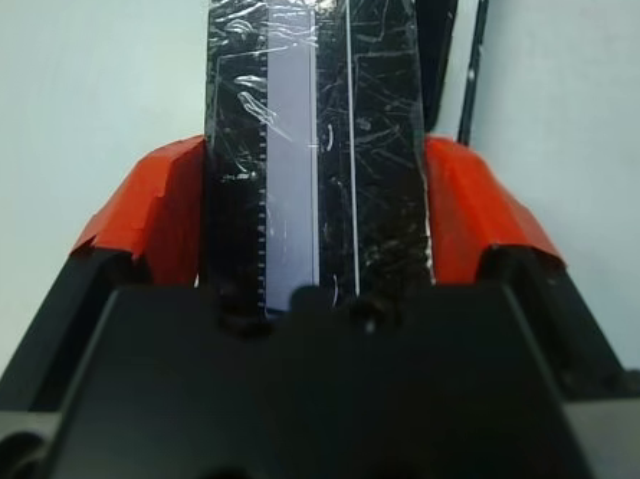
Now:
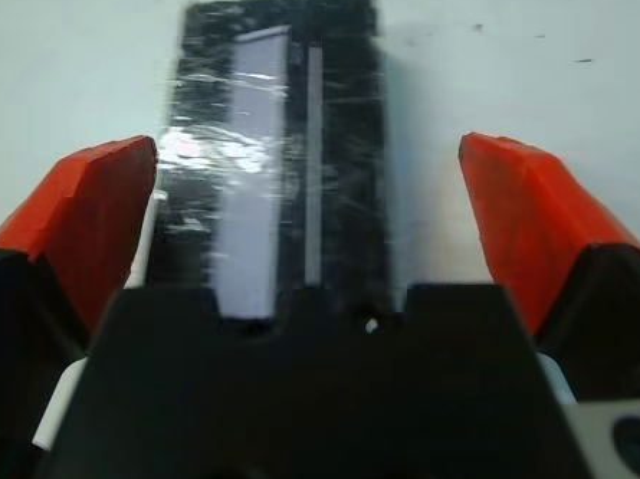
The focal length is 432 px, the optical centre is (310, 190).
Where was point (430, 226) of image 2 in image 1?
[513, 73]
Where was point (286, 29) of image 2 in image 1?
moved
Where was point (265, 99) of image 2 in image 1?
moved
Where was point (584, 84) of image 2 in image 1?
out of view
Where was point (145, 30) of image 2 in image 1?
out of view
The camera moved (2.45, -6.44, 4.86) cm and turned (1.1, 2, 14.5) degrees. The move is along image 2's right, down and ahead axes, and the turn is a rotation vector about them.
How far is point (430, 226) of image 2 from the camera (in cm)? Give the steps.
Match in image 1: (513, 73)
Lens distortion: small
Corrected for the turn = (513, 73) rotated by (-1.1, -2, -14.5) degrees = (460, 39)
Shift in y = 39 - 226 = -187 px
Pixels from centre = 39 - 190 = -151 px
Depth = (focal length × move down - pixels from centre × move ahead) / shift = (432 × (-6.44) - (-151) × 4.86) / (-187) = (-2782.08 - (-733.86)) / (-187) = -2048.22 / (-187) = 11.0 cm
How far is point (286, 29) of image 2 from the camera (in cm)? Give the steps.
Match in image 1: it moved, so can't triangulate
Depth ≈ 11.7 cm
